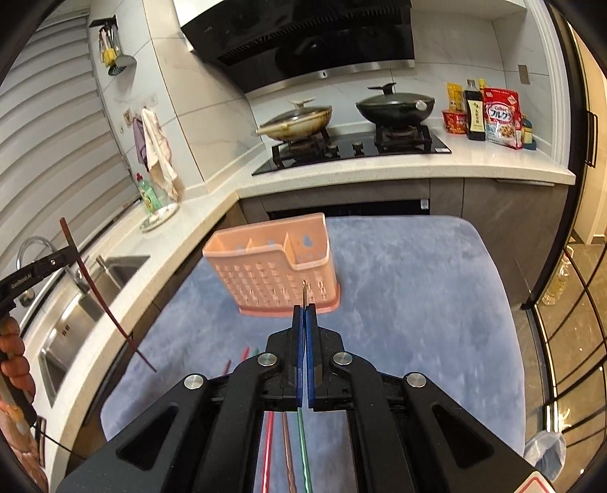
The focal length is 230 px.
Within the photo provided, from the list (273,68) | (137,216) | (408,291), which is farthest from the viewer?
(137,216)

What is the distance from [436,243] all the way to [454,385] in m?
0.293

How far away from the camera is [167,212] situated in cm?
86.4

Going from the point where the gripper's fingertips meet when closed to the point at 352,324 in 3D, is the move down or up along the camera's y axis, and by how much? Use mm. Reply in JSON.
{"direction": "down", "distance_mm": 71}

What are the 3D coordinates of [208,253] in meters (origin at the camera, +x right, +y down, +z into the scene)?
(-0.145, -0.002, 0.333)

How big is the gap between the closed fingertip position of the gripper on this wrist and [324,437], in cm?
21.2

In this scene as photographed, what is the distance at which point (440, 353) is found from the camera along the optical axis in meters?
0.265

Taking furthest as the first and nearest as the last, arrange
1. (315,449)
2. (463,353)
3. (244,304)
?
1. (244,304)
2. (463,353)
3. (315,449)

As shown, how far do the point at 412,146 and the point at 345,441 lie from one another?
866 mm

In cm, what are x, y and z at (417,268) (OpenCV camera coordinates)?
(20.4, 2.4, 39.5)

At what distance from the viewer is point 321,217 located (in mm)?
329

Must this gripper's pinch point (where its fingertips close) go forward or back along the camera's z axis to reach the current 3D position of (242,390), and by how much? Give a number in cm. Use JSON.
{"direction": "back", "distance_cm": 6.7}

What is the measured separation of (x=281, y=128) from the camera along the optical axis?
809mm

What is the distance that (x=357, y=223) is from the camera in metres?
0.554

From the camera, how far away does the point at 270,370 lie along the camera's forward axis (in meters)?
0.073

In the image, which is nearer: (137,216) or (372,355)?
(372,355)

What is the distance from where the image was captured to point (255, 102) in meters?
1.114

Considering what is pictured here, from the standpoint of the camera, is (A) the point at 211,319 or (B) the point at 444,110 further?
(B) the point at 444,110

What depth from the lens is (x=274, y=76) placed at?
0.917 m

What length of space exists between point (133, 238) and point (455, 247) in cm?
111.5

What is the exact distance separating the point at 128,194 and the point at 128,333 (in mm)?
852

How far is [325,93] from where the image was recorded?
1.007m

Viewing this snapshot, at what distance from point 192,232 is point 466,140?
1078 millimetres

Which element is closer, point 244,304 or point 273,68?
point 244,304

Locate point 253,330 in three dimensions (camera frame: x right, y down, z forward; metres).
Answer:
(-0.089, 0.131, 0.384)

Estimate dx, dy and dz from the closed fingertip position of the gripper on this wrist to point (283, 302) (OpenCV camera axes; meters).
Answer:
(-0.036, 0.041, 0.245)

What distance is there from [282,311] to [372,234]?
26.2 cm
